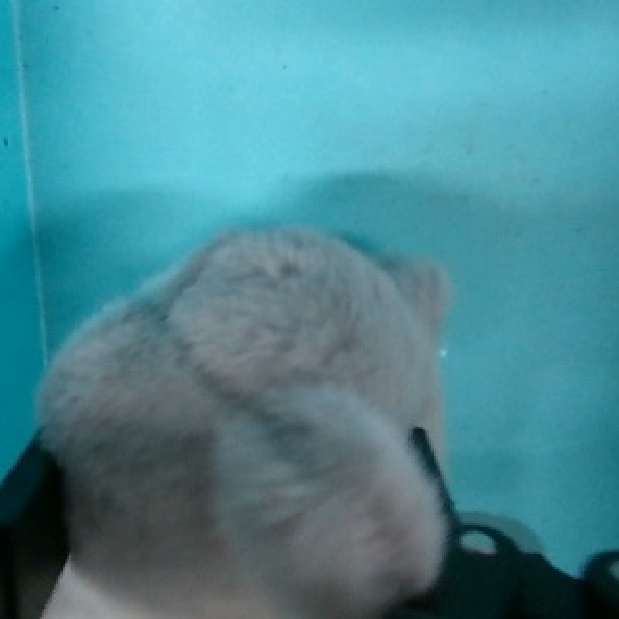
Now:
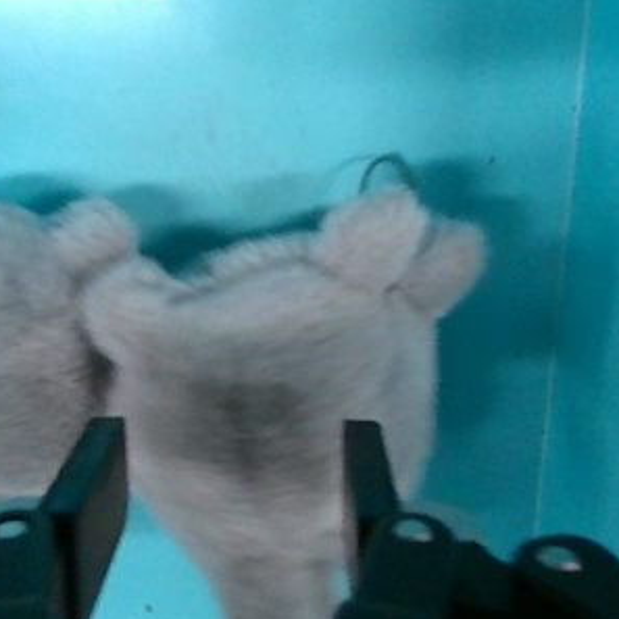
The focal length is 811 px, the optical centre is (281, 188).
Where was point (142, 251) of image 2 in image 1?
hidden
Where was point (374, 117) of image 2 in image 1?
out of view
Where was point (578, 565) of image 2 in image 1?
on the gripper
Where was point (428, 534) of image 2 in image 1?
on the gripper
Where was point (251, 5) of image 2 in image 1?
[528, 0]
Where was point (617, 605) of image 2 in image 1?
on the gripper
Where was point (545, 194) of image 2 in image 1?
out of view
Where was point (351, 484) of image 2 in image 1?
on the gripper
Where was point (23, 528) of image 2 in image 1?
on the gripper
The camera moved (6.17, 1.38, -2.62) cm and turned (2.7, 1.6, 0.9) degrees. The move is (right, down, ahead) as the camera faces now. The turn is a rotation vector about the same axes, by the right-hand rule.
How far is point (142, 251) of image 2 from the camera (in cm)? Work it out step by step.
Match in image 1: hidden, so can't triangulate
Estimated depth ≈ 24.3 cm
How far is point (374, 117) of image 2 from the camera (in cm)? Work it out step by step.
Match in image 1: out of view, so can't triangulate
Estimated depth ≈ 23.2 cm
